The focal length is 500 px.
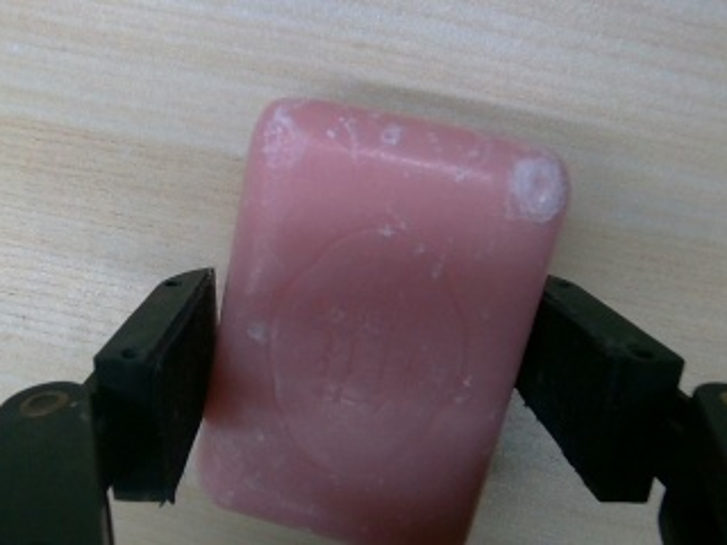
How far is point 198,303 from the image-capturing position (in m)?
0.080

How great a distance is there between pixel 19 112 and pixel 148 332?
0.075 meters

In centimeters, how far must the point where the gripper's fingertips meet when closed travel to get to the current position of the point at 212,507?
6.4

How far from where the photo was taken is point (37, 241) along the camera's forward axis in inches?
4.32

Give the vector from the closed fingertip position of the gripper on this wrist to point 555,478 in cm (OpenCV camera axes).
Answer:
(4.4, 4.0, 0.3)

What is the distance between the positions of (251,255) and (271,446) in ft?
0.098

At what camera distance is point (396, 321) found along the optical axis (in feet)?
0.233

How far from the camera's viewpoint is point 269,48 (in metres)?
0.101

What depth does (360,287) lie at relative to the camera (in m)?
0.070

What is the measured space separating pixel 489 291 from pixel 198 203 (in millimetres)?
68

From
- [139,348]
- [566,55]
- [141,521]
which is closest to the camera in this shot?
[139,348]

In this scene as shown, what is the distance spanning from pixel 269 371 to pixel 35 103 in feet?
0.280

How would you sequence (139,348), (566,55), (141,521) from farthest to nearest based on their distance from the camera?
(141,521)
(566,55)
(139,348)

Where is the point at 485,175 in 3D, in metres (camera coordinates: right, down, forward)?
(0.016, -0.013, 0.067)

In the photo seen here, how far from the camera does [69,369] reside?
0.115 meters

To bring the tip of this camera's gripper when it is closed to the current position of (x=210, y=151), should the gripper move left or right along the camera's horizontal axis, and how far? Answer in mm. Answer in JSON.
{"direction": "left", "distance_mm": 32}

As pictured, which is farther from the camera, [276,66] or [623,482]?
[276,66]

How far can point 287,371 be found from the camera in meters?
0.073

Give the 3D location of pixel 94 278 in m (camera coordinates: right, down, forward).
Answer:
(-0.063, 0.001, 0.111)

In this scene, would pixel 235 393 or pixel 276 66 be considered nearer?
pixel 235 393

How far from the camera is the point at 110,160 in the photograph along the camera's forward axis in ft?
0.347

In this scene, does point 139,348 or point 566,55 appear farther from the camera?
point 566,55

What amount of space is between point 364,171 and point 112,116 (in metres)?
0.070

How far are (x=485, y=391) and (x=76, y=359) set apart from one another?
9.7 centimetres

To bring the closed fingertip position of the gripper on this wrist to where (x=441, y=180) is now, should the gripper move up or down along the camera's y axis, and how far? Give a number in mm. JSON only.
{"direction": "up", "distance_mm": 19}

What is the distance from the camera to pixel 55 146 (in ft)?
0.346

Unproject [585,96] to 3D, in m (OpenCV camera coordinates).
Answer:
(0.043, -0.035, 0.100)
